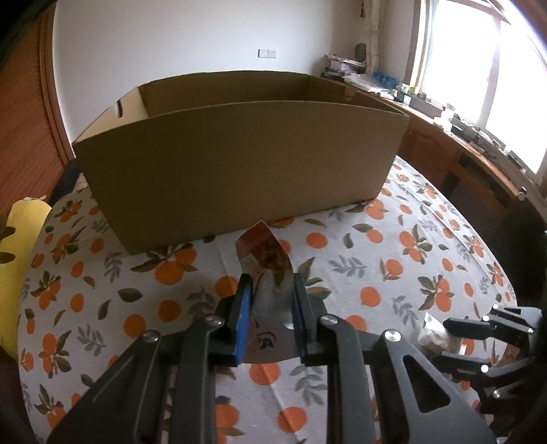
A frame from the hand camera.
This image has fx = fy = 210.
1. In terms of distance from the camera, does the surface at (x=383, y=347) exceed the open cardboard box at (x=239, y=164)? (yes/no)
No.
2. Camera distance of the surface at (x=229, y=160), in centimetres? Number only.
14.1
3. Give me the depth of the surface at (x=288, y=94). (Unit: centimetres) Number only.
32.8
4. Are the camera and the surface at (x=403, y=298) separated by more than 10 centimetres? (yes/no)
Yes.
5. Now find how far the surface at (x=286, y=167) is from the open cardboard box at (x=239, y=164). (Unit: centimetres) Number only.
4.1
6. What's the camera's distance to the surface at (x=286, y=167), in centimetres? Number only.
16.6
